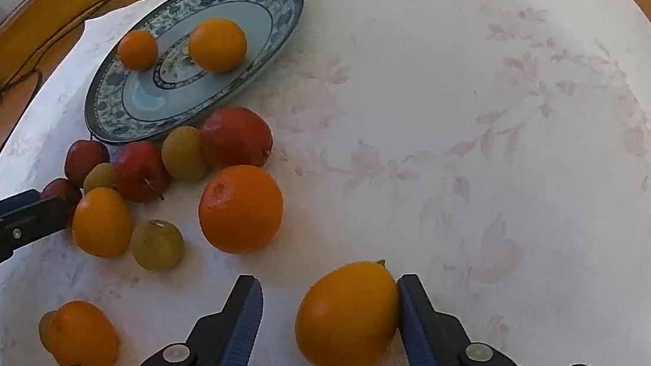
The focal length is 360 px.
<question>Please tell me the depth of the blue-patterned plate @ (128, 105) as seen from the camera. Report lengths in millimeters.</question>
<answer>223 millimeters</answer>
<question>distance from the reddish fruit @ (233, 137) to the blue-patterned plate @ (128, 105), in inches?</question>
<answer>5.0 inches</answer>
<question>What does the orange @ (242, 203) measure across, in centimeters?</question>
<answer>3.3 centimeters</answer>
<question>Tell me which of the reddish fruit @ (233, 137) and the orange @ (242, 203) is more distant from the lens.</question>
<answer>the reddish fruit</answer>
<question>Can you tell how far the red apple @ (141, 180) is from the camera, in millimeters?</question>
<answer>163 millimeters</answer>
